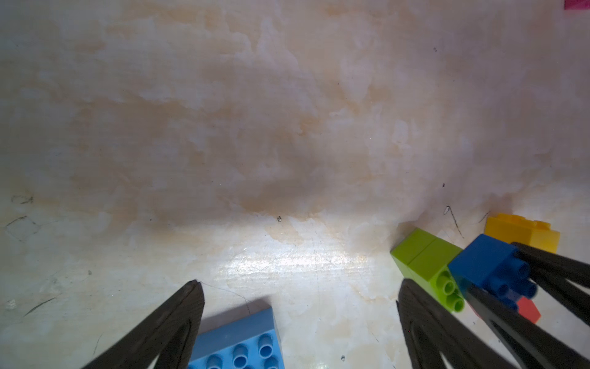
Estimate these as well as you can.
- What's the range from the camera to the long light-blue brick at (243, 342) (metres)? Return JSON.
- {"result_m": 0.130}
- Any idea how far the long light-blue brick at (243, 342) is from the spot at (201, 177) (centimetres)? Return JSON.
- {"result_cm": 10.1}
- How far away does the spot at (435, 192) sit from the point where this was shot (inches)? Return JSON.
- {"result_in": 6.8}
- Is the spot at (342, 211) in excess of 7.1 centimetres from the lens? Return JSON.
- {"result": true}
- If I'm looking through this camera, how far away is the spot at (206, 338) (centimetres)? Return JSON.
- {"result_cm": 13.8}
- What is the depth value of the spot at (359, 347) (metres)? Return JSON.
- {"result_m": 0.172}
